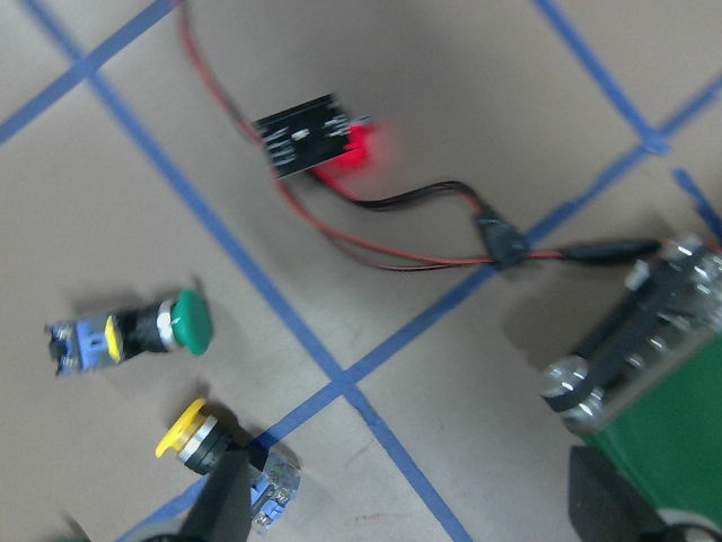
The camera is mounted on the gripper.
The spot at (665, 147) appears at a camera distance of 30.8 centimeters.
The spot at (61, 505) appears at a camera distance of 30.7 centimeters.
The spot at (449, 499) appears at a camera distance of 31.5 centimeters.
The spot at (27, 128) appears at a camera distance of 29.1 centimeters.
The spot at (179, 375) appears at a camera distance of 30.1 centimeters.
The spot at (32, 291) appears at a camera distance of 29.4 centimeters.
